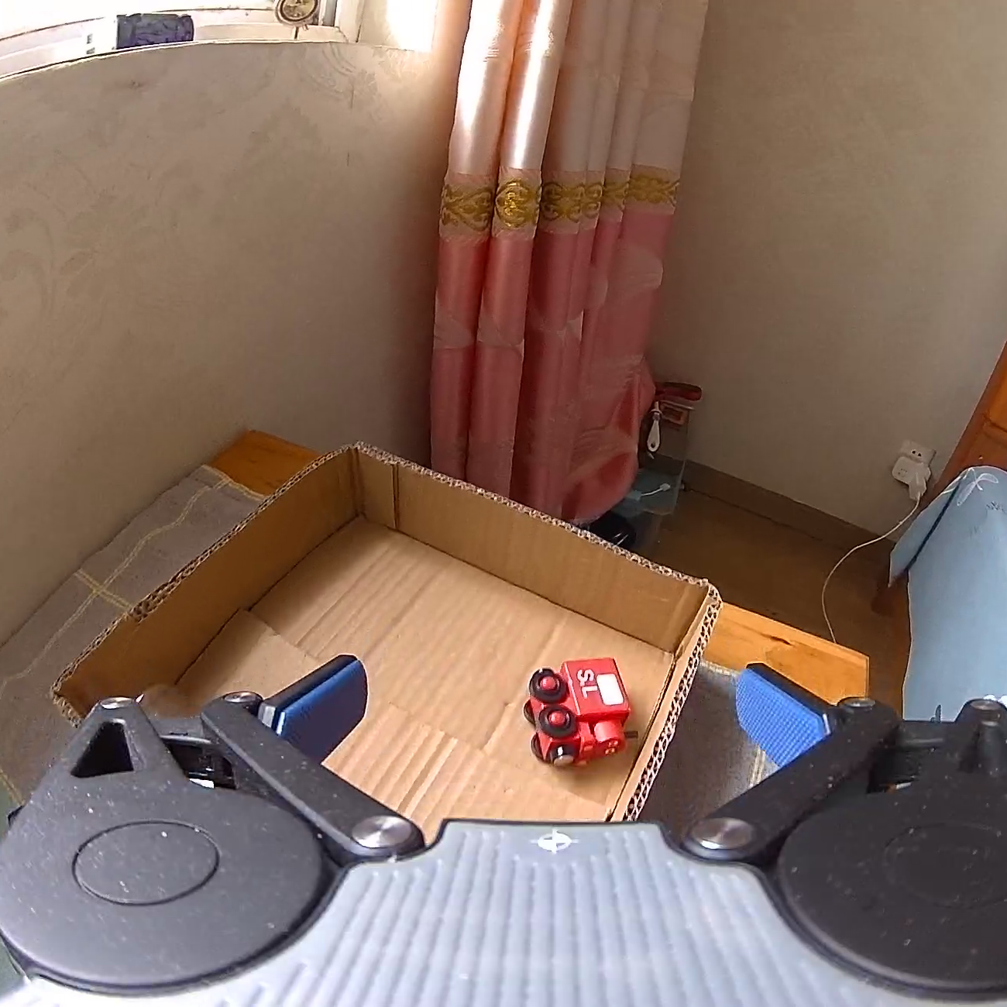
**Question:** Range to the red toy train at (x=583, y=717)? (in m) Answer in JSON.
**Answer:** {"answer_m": 0.273}

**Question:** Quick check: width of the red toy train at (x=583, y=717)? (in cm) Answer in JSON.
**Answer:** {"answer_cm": 5.1}

